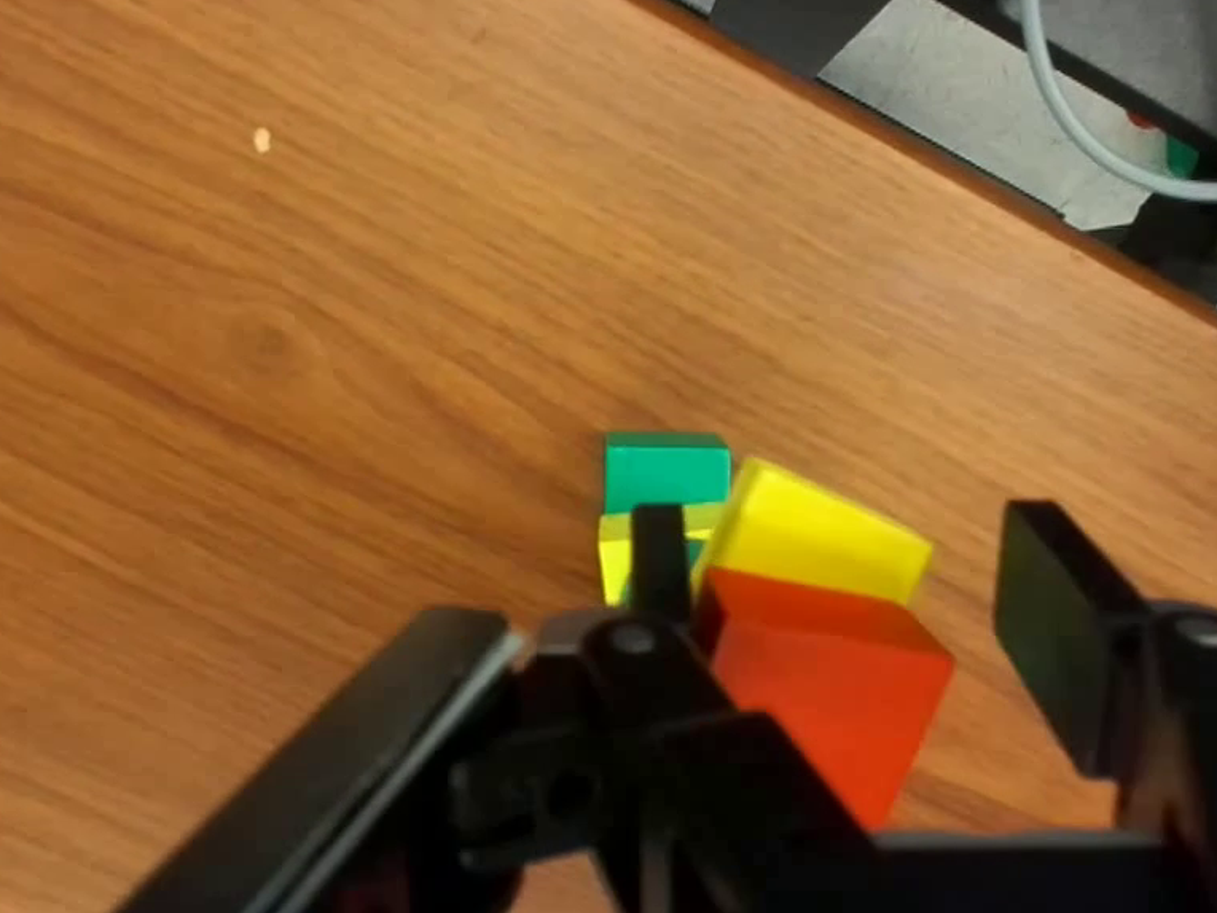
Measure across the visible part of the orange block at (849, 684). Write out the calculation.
Physical size ~ 3.5 cm
Endpoints: (729, 569), (918, 749)
Size in the image = sqrt((918 - 729)**2 + (749 - 569)**2) = 261 px
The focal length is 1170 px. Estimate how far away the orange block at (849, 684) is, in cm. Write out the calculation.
Depth = focal length * physical size / size in the image = 1170 * 3.5 / 261 = 15.7 cm
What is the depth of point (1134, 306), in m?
0.302
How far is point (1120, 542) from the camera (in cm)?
30.9
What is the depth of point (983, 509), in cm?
30.7
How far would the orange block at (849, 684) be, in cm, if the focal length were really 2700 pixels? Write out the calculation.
Depth = focal length * physical size / size in the image = 2700 * 3.5 / 261 = 36.2 cm
